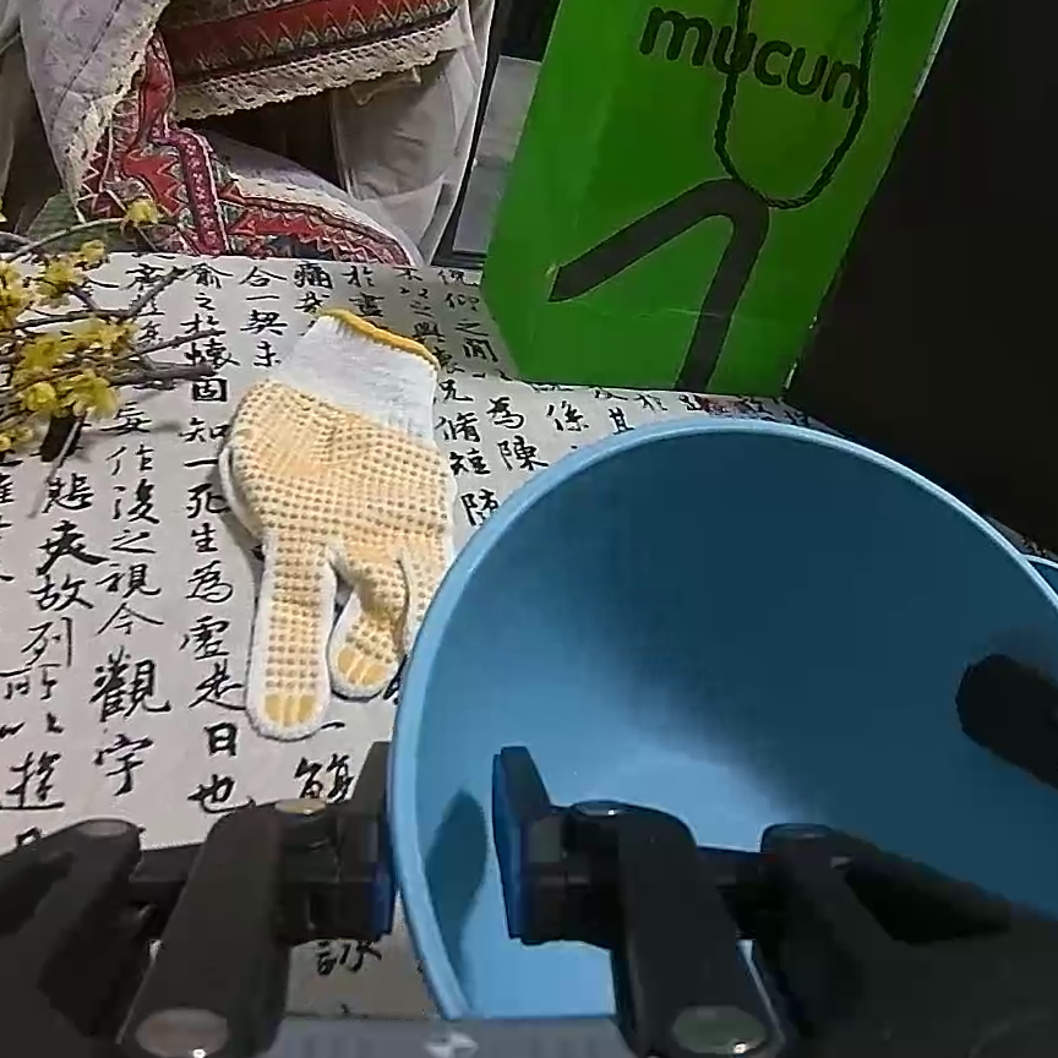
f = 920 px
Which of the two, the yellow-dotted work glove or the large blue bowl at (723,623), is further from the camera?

The more distant is the yellow-dotted work glove.

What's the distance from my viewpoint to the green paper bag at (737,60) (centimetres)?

Its depth is about 37.8 centimeters.

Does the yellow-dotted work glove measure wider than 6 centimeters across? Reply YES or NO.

YES

